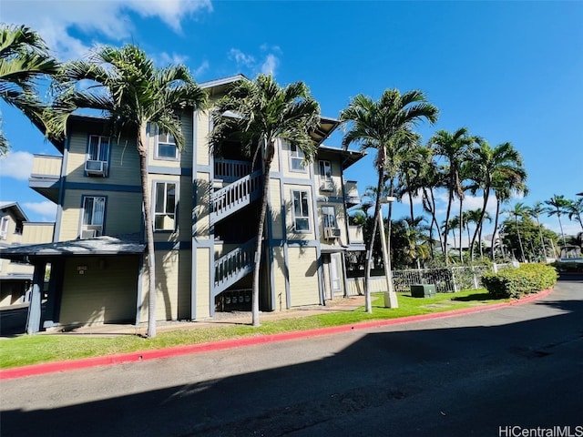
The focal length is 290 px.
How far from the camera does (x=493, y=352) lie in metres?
7.11

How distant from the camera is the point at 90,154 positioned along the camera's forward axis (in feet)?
46.1

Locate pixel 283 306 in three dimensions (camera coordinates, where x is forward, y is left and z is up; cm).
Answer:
(1431, 39, -441)

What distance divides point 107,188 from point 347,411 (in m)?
14.3

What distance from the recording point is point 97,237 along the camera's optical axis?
13.2 m

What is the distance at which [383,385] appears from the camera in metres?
5.29

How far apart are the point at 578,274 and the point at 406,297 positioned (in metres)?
27.6

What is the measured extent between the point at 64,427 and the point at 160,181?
11050 millimetres

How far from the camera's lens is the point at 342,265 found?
19453mm

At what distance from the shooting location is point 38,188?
13422mm

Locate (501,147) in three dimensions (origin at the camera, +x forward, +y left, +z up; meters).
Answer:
(23.45, -17.27, 5.81)

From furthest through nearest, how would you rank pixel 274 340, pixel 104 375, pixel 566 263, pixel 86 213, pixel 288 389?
pixel 566 263 → pixel 86 213 → pixel 274 340 → pixel 104 375 → pixel 288 389

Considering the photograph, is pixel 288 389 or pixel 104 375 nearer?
pixel 288 389

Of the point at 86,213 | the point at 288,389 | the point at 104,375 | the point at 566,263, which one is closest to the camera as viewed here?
the point at 288,389

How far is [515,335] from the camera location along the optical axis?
28.4 ft

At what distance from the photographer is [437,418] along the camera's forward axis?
158 inches

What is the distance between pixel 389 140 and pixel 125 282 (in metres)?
13.8

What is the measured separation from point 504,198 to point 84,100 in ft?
105

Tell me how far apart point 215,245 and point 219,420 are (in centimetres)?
1101

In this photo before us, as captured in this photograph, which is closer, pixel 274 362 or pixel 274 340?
pixel 274 362

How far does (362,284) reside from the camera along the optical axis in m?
19.9

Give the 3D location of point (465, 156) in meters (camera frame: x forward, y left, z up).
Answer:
(23.61, -14.37, 5.17)

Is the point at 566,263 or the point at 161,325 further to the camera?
the point at 566,263
